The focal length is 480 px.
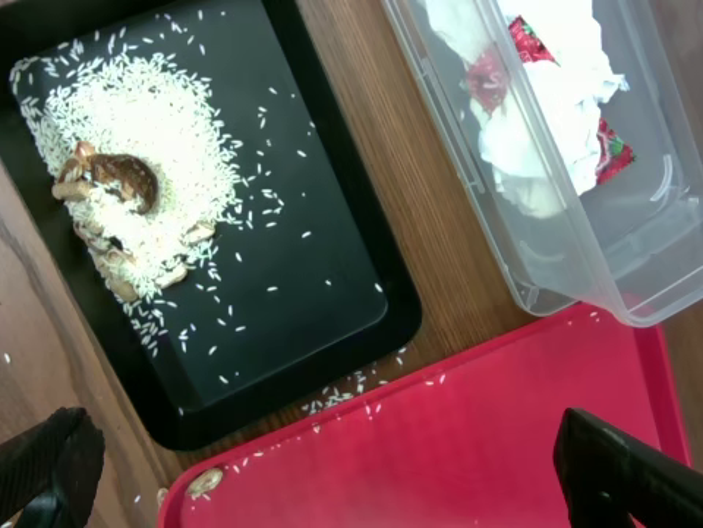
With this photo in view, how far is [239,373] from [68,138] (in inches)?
7.40

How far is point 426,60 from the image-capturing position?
13.24 inches

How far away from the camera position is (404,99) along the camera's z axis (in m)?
0.341

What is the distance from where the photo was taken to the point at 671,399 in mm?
402

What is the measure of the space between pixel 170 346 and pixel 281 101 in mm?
181

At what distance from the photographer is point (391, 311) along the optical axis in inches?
13.55

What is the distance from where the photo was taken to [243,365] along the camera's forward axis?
12.91 inches

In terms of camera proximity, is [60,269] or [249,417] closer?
[60,269]

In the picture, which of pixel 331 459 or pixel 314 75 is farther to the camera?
pixel 331 459

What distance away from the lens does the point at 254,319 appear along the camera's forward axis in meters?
0.327

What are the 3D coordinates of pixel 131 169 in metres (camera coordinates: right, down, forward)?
(-0.136, -0.058, 0.286)

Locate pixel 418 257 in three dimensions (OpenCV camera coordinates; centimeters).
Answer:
(4.9, -0.5, 35.4)

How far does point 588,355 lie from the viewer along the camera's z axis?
39.3cm

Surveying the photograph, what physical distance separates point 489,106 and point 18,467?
13.09 inches

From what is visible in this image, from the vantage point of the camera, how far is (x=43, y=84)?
282 millimetres

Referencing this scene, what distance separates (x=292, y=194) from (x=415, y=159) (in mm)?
94

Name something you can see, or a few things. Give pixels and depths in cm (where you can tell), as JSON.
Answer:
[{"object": "black tray", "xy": [299, 191], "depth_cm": 32.6}, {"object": "clear tub", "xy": [680, 251]}]

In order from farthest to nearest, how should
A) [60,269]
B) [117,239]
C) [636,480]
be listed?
1. [117,239]
2. [60,269]
3. [636,480]
